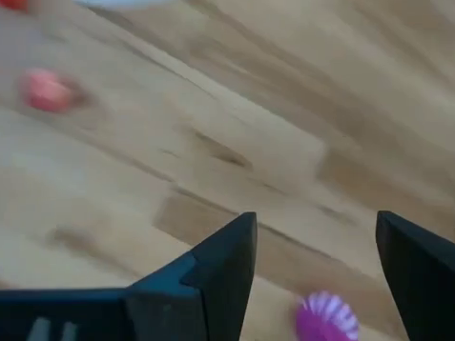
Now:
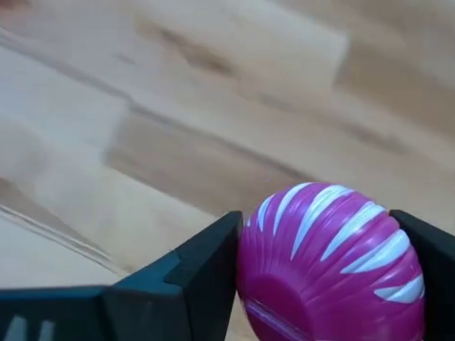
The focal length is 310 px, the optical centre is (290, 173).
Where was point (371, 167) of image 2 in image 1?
[334, 234]
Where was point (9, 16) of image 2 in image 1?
[82, 115]
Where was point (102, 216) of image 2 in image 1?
[153, 263]
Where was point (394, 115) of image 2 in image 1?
[352, 201]
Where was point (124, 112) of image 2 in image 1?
[170, 192]
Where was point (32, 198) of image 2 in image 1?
[103, 249]
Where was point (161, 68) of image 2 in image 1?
[196, 160]
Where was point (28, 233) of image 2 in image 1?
[100, 273]
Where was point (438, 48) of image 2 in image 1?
[385, 156]
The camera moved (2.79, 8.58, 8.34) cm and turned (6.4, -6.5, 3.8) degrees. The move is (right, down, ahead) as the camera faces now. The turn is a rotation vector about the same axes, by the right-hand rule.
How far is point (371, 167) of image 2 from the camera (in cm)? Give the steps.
Same point in image 1: (334, 234)
Lens distortion: small
Corrected for the turn = (334, 234) rotated by (-6.4, 6.5, -3.8) degrees = (378, 268)
Parallax in y = 268 - 167 = 101 px
Pixels from centre = 268 - 173 = 95 px
Depth = (focal length * move down - pixels from centre * move ahead) / parallax = (310 * 8.58 - 95 * 8.34) / 101 = (2659.8 - 792.3) / 101 = 1867.5 / 101 = 18.5 cm
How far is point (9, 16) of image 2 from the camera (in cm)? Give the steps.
Same point in image 1: (82, 115)
Lens distortion: small
Corrected for the turn = (82, 115) rotated by (-6.4, 6.5, -3.8) degrees = (130, 165)
Parallax in y = 165 - 16 = 149 px
Pixels from centre = 165 - 173 = -8 px
Depth = (focal length * move down - pixels from centre * move ahead) / parallax = (310 * 8.58 - (-8) * 8.34) / 149 = (2659.8 - (-66.72)) / 149 = 2726.52 / 149 = 18.3 cm
